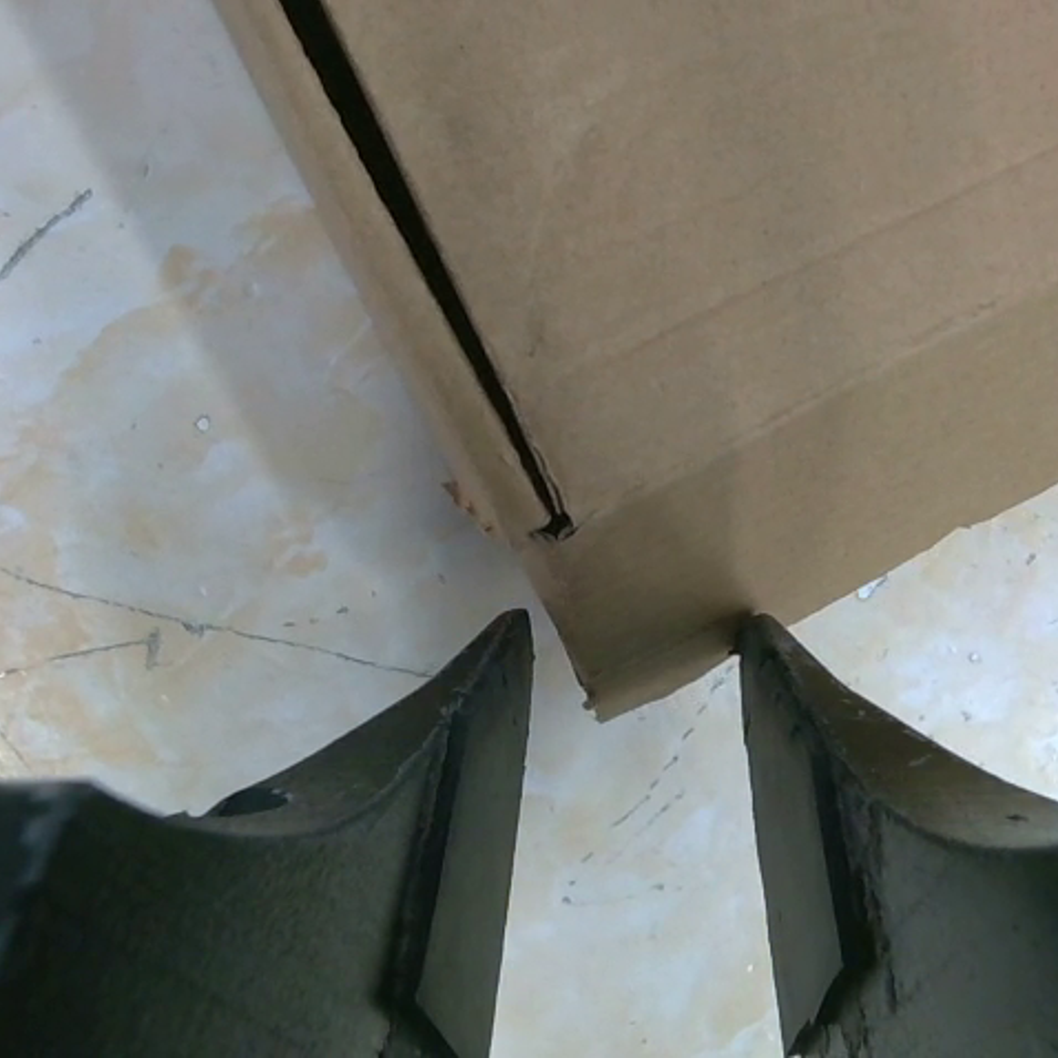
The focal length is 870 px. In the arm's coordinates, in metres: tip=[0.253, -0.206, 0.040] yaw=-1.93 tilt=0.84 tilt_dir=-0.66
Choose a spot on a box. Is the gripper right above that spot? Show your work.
Box: at (758, 288)
Spot straight below the gripper: (645, 639)
Error right in the picture ≈ 0.015 m
Error up in the picture ≈ 0.058 m
Picture right, in the arm's axes = (cos(yaw), sin(yaw)) = (cos(-1.93), sin(-1.93)) = (-0.352, -0.936)
Picture up, in the arm's axes = (-sin(yaw), cos(yaw)) = (0.936, -0.352)
Move = error right × picture right + error up × picture up = 0.015 × (-0.352, -0.936) + 0.058 × (0.936, -0.352) = (0.049, -0.034) m
Target = tip + move = (0.253, -0.206) + (0.049, -0.034) = (0.302, -0.240) m
Length of the move = √(0.049² + (-0.034)²) = 0.060 m
Lined up (within 0.02 m)? 0.060 ≥ 0.02, so no
